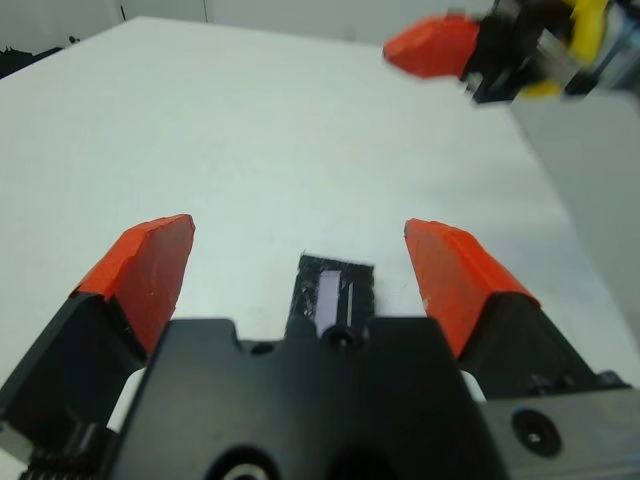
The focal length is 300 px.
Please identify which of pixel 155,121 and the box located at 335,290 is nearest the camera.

the box located at 335,290

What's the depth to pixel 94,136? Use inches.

13.7 inches

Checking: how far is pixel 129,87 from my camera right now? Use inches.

17.7 inches

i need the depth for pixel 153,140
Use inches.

14.0 inches

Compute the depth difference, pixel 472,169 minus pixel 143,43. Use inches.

-8.6 inches

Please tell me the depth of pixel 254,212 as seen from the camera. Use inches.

11.2 inches

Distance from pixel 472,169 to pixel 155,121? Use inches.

16.1 inches

